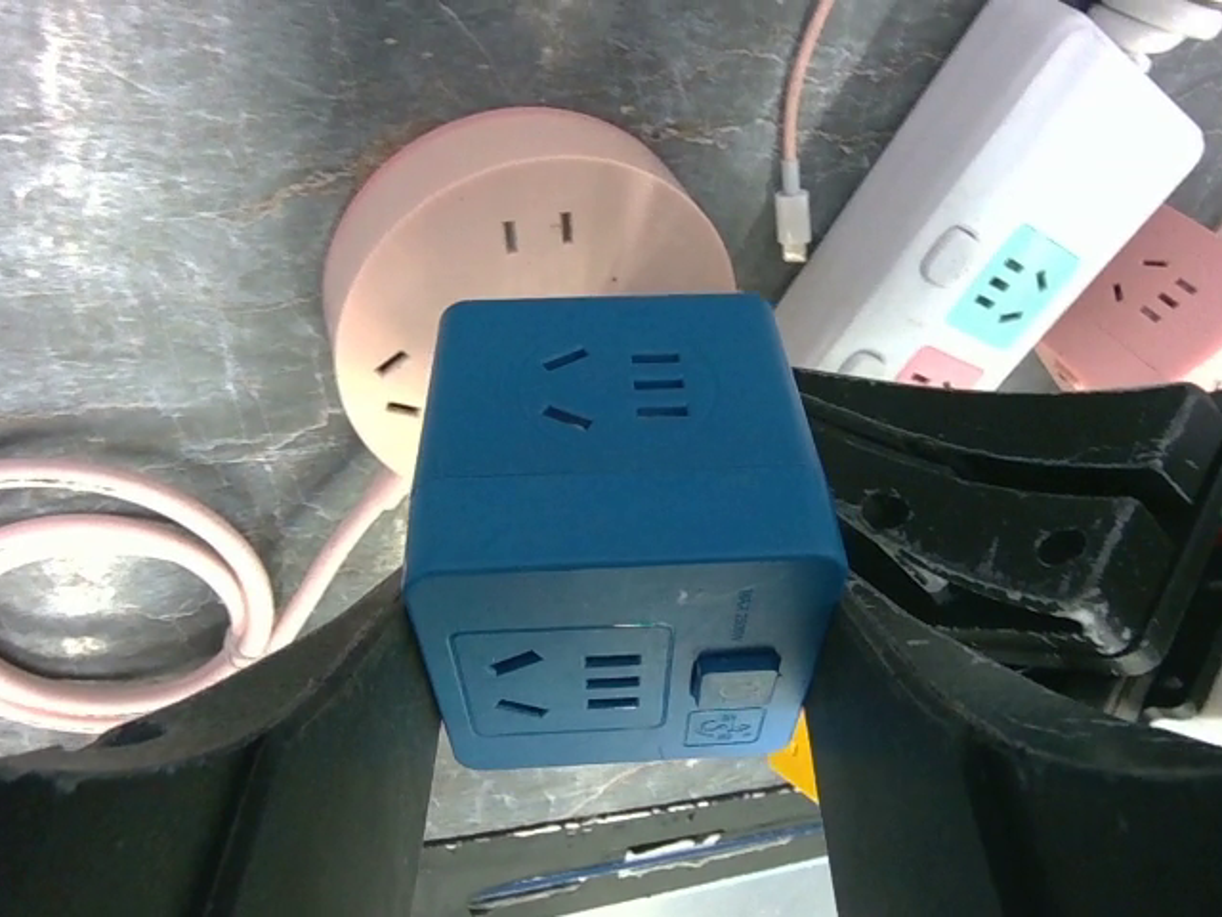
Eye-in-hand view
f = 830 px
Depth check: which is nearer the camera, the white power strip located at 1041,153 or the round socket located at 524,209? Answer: the round socket
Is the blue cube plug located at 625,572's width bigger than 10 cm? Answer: no
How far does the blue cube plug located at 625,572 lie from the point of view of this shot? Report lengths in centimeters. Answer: approx. 10.4 cm
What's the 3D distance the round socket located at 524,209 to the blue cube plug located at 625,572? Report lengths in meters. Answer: approx. 0.100 m
